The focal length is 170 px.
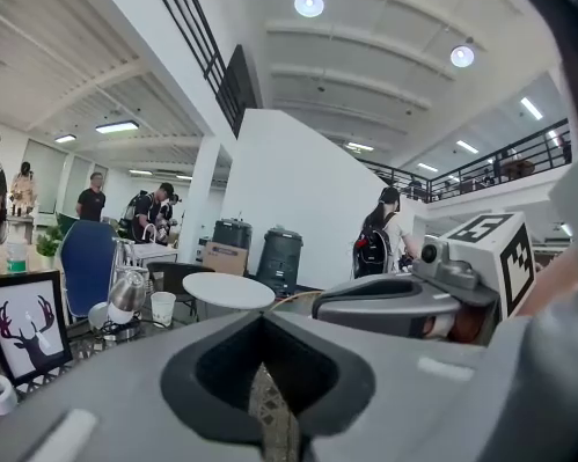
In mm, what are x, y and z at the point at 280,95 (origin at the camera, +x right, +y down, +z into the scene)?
(-111, -4216, 4617)

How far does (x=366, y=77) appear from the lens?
3.677 m

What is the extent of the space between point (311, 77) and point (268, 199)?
12.393ft

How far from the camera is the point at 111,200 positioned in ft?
12.366

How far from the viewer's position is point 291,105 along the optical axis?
16.000ft

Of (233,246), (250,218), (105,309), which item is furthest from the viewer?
(250,218)

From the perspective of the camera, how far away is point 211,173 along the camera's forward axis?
2.509m

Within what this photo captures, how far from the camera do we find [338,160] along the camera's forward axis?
3234 millimetres

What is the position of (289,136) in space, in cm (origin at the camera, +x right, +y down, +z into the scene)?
(4.5, -189.8, 324.4)

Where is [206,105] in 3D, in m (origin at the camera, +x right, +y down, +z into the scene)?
(-1.076, -1.746, 1.907)

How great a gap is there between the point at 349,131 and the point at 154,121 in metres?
5.286

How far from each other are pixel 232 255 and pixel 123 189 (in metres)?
4.845

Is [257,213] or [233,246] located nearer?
[233,246]

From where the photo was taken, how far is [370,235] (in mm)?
1352

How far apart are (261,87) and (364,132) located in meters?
3.442

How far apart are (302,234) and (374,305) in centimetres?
296.2

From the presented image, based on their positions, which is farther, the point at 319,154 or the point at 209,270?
the point at 319,154

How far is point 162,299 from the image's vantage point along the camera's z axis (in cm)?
41.6

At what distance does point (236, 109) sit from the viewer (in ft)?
10.796

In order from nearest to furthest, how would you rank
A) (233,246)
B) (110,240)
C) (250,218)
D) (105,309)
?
(105,309), (110,240), (233,246), (250,218)

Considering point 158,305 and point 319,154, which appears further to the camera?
point 319,154

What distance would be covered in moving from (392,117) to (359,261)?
18.483ft

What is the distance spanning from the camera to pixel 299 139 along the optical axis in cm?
323.9
